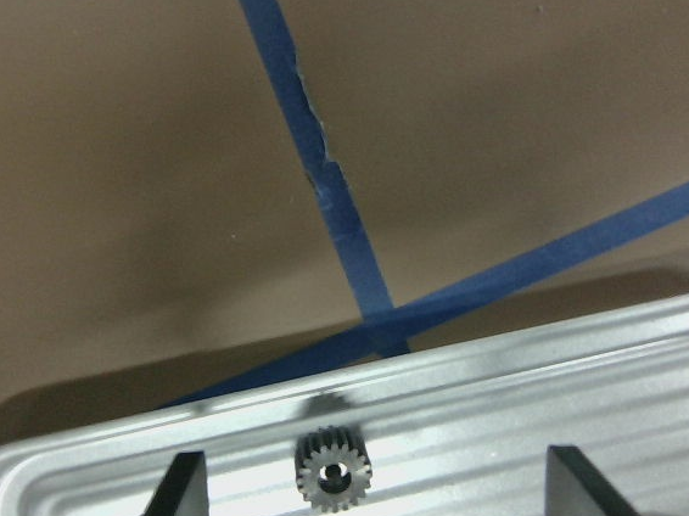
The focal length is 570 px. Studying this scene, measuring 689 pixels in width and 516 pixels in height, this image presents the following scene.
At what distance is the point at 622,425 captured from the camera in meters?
0.18

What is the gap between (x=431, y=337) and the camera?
172 mm

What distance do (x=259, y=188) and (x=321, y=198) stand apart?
0.02 m

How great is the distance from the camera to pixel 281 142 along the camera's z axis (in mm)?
162

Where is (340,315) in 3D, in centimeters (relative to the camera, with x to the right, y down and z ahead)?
(-0.1, 1.7, 16.9)

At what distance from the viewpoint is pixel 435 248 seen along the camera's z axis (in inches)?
6.69

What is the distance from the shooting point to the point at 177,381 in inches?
6.51

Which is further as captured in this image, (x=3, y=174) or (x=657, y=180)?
(x=657, y=180)

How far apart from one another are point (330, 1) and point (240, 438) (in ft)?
0.42

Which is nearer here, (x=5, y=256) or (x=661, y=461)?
(x=5, y=256)

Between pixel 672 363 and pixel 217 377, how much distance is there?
0.14 meters

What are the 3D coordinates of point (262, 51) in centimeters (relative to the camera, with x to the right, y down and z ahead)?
(-2.3, -5.8, 16.0)

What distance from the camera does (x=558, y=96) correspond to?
0.17 metres

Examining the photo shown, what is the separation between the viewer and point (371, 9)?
0.16 metres

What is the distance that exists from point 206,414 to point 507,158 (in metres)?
0.11

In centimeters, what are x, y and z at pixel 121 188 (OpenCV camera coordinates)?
(-6.3, -2.0, 15.9)

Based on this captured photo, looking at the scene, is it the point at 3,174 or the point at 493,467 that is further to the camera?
the point at 493,467

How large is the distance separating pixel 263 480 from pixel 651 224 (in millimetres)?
142

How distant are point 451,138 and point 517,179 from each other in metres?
0.02

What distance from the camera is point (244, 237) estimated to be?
164 mm

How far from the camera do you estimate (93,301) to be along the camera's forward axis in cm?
16.1
